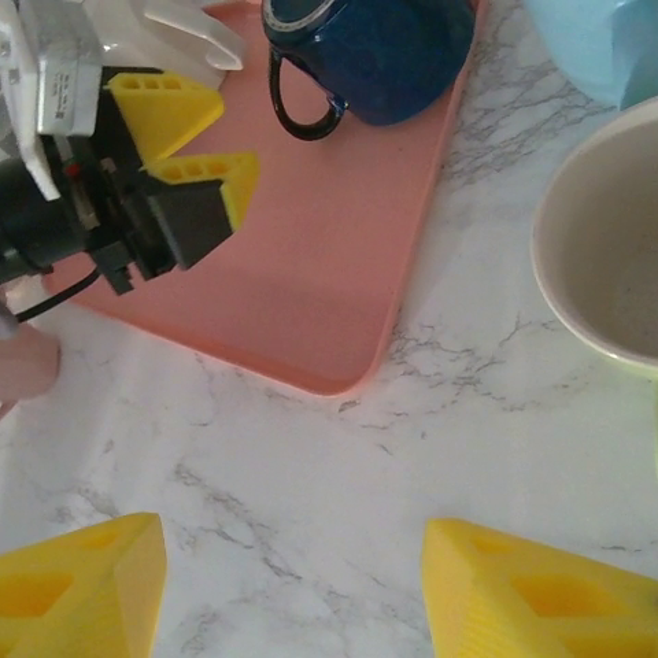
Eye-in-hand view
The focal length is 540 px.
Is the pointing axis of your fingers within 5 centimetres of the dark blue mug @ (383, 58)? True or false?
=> false
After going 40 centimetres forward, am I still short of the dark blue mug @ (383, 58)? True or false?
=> false
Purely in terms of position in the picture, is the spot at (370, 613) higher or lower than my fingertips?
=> lower
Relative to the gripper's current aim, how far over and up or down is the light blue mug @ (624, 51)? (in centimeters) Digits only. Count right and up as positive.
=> 10.8, 8.3
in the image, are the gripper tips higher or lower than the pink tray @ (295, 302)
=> lower
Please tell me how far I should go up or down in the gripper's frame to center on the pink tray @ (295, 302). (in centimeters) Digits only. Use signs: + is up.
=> -5.6
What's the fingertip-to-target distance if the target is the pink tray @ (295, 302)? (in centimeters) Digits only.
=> 26.3
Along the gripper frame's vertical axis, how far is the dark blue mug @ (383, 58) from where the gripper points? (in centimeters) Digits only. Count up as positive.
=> 8.5
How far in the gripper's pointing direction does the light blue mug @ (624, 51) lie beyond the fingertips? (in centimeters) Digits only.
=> 13.0
